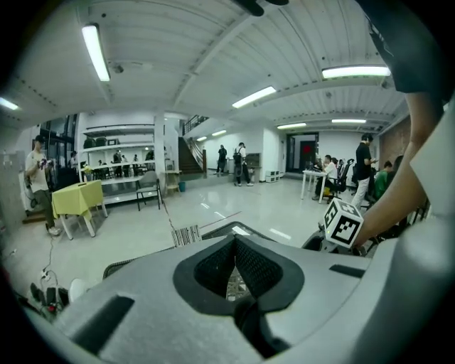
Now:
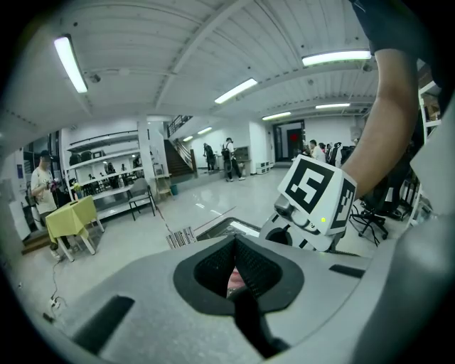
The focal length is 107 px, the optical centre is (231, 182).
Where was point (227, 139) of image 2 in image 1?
[240, 144]
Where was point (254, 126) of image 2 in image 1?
[269, 133]
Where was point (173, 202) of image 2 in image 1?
[179, 198]
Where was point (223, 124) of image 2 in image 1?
[238, 128]
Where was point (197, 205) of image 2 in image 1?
[203, 204]
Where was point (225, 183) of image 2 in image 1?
[232, 187]
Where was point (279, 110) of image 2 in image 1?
[294, 120]
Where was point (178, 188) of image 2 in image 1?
[186, 186]
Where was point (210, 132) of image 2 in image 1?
[224, 135]
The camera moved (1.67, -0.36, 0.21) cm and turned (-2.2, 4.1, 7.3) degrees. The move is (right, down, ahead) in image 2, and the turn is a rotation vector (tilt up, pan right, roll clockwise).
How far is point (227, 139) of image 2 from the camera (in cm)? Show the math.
In image 1: (240, 144)
Lens distortion: small
Corrected for the turn = (240, 144) rotated by (2.2, -4.1, -7.3) degrees = (227, 139)
Shift in x = 227 − 227 = 0 px, too small to triangulate
Depth by eye ≈ 352.8 cm
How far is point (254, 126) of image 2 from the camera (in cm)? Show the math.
In image 1: (269, 133)
Lens distortion: too large to triangulate
Depth by eye ≈ 432.2 cm
